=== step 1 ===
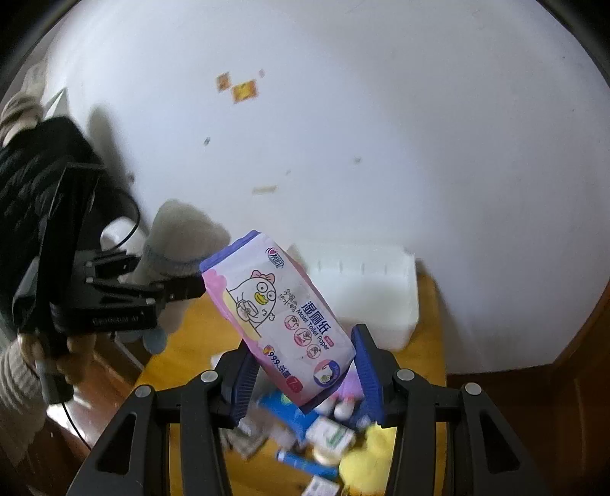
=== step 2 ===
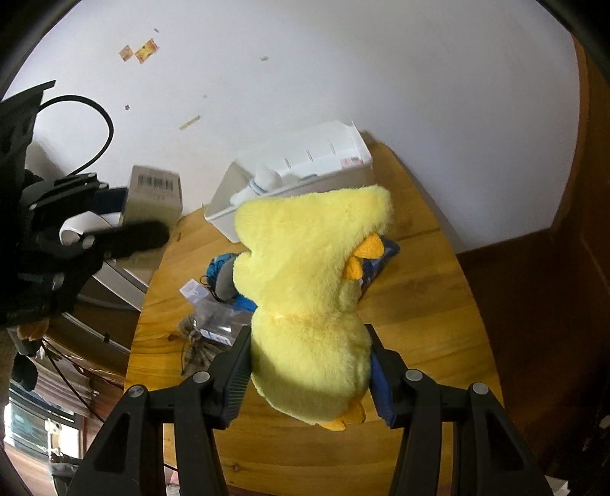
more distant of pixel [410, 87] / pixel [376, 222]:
Pixel [410, 87].
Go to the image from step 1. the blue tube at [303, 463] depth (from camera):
9.3 in.
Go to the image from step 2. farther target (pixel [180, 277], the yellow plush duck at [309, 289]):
Pixel [180, 277].
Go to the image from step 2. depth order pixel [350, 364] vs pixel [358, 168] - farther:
Pixel [358, 168].
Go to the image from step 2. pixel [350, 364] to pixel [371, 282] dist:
8.0 in.
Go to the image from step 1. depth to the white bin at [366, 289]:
20.4 in.
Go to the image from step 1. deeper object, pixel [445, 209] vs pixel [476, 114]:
Pixel [445, 209].
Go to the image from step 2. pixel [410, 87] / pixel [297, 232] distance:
19.1 in.
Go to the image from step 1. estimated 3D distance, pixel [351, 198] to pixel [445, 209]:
8.1 in.
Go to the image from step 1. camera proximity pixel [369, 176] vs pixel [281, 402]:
Pixel [281, 402].
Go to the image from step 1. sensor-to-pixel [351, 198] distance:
18.8 in.
